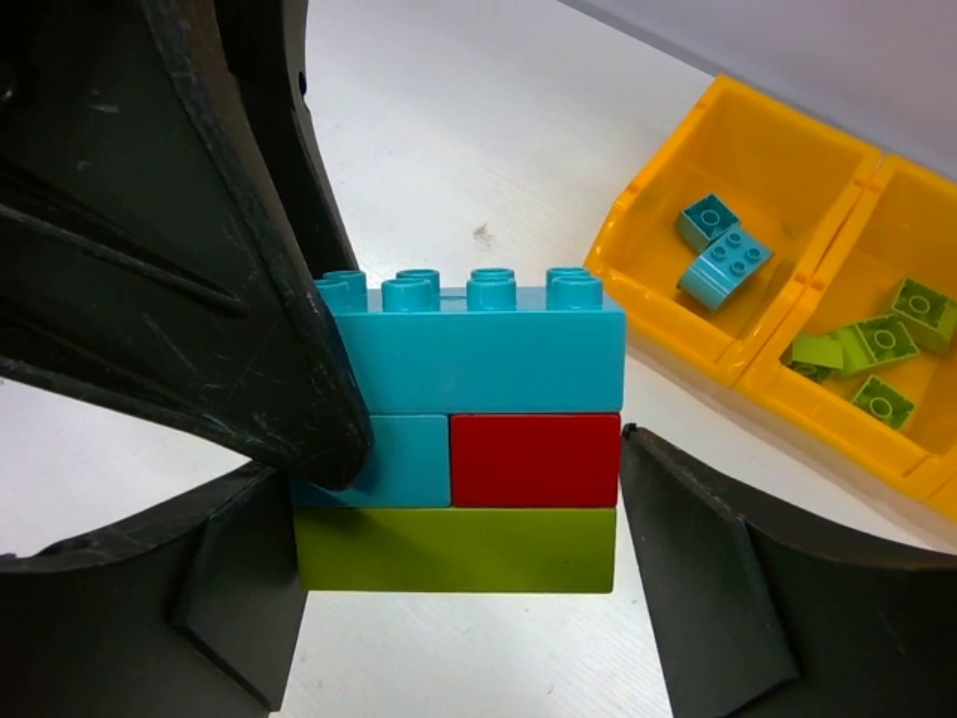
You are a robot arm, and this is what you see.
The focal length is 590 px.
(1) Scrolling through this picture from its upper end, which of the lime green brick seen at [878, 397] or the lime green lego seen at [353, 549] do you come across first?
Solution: The lime green brick
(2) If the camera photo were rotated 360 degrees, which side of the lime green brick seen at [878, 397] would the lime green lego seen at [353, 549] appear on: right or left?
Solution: Left
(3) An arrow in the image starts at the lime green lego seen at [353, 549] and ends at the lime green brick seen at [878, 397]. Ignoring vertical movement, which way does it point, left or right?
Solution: Right
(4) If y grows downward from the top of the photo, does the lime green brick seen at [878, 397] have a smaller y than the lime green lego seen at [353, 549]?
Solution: Yes
